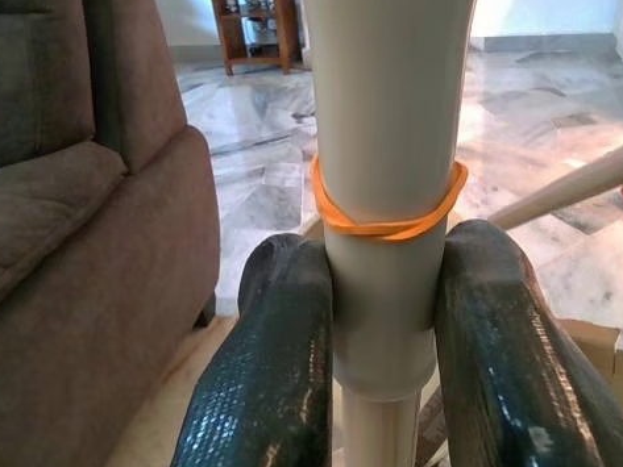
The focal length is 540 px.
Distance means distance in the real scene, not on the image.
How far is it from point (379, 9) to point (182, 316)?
3.350ft

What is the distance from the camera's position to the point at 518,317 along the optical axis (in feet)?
0.215

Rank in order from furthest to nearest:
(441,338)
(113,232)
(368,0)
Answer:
1. (113,232)
2. (441,338)
3. (368,0)

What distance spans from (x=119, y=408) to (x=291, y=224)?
79.6 centimetres

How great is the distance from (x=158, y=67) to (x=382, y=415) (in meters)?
0.895

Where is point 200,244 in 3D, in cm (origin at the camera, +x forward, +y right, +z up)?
(105.4, -21.2, -2.0)

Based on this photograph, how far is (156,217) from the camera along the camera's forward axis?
89.2 cm

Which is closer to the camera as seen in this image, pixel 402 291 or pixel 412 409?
pixel 402 291

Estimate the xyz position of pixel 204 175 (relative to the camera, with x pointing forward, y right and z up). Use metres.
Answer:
(1.035, -0.201, 0.110)

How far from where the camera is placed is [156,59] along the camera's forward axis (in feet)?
2.972

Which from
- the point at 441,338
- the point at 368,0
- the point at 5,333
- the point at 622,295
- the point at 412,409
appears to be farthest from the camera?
the point at 622,295

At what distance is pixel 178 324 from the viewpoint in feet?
3.347

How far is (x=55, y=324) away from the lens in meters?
0.702

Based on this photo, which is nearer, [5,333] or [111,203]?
[5,333]

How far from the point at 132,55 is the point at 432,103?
0.883 m

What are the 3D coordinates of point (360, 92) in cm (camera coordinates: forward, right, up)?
(6.9, 0.6, 1.8)

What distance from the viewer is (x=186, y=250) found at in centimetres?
100.1

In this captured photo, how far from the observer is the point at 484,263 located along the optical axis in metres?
0.079

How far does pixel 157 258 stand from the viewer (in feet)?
2.979

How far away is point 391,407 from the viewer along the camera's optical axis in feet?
0.378

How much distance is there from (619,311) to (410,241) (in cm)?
123.2

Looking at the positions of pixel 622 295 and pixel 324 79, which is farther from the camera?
pixel 622 295

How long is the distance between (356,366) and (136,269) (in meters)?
0.802
